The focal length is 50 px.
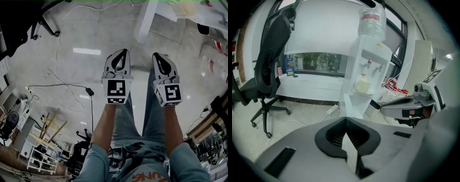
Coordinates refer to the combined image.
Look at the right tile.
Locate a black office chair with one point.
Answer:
(265, 75)

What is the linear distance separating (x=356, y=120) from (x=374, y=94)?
46.4 centimetres

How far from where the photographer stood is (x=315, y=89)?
2.148 ft

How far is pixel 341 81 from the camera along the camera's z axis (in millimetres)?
755

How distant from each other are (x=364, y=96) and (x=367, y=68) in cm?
23.7

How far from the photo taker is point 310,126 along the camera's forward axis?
0.065 meters

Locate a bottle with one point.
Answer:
[373,16]

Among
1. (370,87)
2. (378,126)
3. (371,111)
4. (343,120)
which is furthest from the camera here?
(371,111)

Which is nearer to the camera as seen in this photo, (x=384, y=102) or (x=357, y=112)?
(x=357, y=112)

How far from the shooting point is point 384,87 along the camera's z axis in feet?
3.458

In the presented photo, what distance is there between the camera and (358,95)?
0.449m

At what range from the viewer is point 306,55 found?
710 millimetres

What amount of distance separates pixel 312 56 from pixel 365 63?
89.1 centimetres

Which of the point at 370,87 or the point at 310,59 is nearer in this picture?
the point at 370,87

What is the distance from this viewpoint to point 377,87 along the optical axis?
1.500ft

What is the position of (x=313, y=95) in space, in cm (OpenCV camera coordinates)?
(-45.1, 6.4, 68.9)

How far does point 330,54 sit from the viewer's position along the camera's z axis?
0.779m

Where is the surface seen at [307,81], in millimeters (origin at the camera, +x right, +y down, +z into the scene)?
(-476, -113, 592)

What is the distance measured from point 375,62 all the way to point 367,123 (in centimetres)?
44.7
